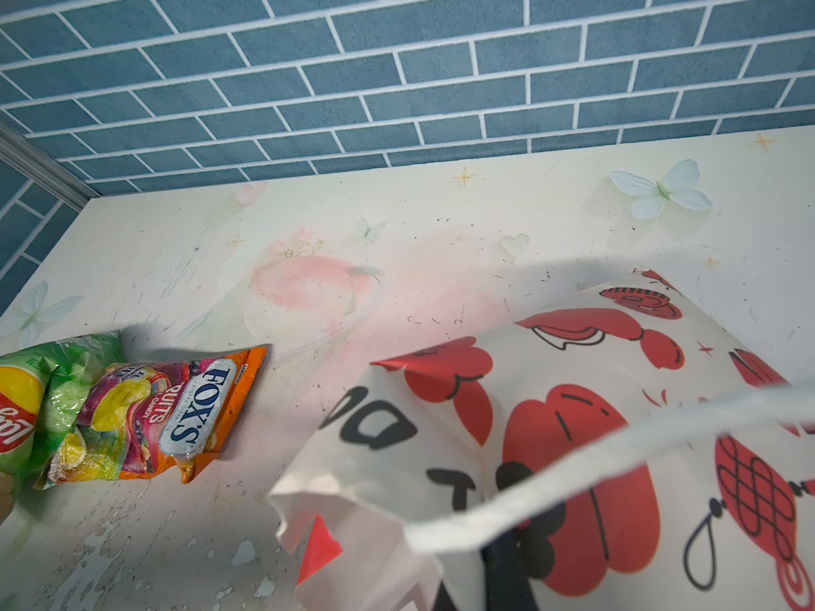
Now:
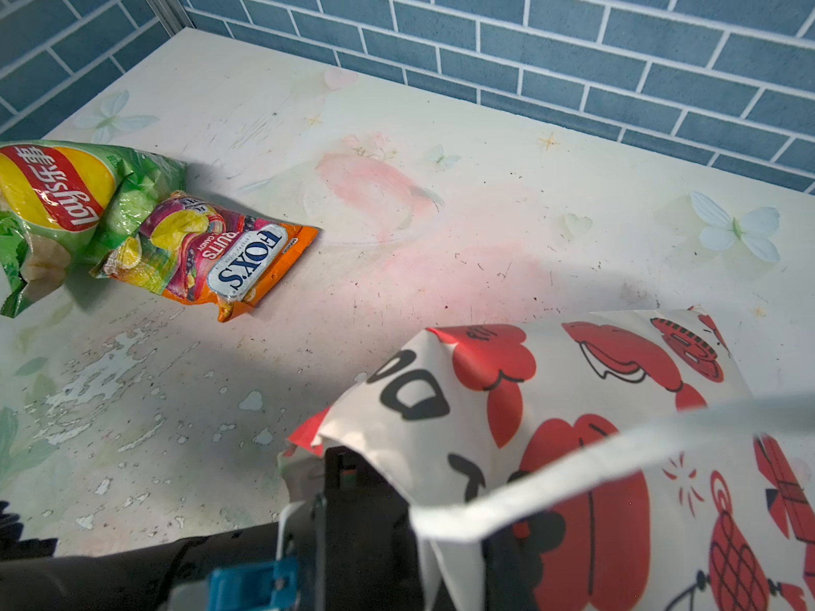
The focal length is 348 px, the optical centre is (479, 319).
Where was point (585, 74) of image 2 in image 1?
[475, 105]
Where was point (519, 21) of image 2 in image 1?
[397, 82]
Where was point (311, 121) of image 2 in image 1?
[233, 242]
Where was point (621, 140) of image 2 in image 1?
[530, 150]
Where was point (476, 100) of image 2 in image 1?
[386, 164]
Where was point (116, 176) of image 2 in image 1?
[41, 377]
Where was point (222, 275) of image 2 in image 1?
[174, 435]
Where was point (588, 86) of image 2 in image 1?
[482, 114]
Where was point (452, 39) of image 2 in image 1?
[343, 119]
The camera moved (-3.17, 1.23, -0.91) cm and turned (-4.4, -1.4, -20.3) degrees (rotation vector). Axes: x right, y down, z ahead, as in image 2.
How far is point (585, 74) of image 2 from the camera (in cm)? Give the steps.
Same point in image 1: (475, 105)
Lens distortion: small, but non-square pixels can throw off triangulation
Depth: about 43.7 cm
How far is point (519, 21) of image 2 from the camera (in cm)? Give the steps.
Same point in image 1: (397, 82)
Lens distortion: small, but non-square pixels can throw off triangulation
Depth: about 41.8 cm
